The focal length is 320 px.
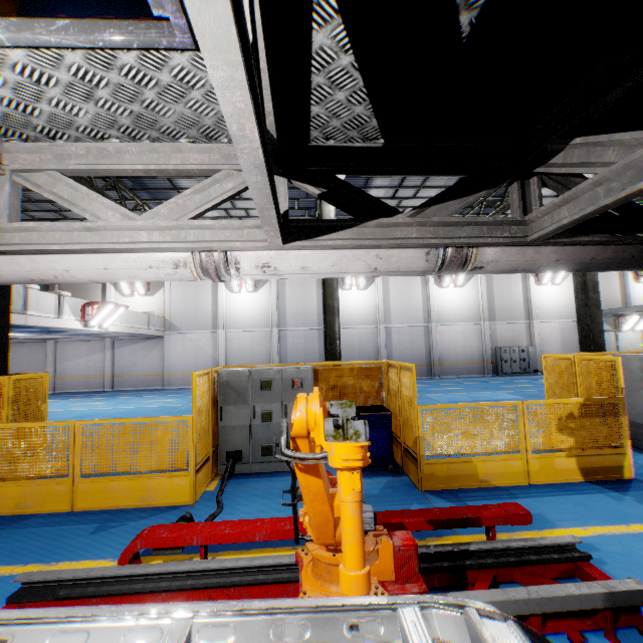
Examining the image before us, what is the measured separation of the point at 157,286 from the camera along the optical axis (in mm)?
23984

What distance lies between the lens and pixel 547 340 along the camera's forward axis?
25.0m

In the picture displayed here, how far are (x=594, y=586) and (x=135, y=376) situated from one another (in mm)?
26054

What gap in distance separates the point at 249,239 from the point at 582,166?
2.24m

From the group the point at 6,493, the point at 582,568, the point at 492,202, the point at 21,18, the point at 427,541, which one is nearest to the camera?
the point at 21,18

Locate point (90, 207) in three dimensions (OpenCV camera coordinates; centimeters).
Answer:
(-172, -85, 239)

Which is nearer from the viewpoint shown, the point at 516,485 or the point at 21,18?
the point at 21,18

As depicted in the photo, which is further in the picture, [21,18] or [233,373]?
[233,373]

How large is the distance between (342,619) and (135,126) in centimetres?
291

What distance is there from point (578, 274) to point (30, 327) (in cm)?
2011

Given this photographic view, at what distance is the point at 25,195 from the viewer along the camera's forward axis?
42.7 ft

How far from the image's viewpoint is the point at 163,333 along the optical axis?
917 inches

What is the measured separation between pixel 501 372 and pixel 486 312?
4562mm

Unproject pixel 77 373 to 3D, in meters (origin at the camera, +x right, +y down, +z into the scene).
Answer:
(-17.58, 3.73, 23.20)

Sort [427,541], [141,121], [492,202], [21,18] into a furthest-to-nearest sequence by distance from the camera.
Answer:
[492,202]
[427,541]
[141,121]
[21,18]

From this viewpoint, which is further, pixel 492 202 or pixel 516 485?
pixel 492 202

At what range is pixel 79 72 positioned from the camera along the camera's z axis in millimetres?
1798

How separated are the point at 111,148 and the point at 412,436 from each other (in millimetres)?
6116

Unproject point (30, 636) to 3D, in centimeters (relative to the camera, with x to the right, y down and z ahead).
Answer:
(-83, 90, 92)

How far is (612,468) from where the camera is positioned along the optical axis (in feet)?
19.6

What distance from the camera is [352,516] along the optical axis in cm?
195

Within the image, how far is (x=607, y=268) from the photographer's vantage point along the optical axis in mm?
2859

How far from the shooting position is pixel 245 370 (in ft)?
23.0
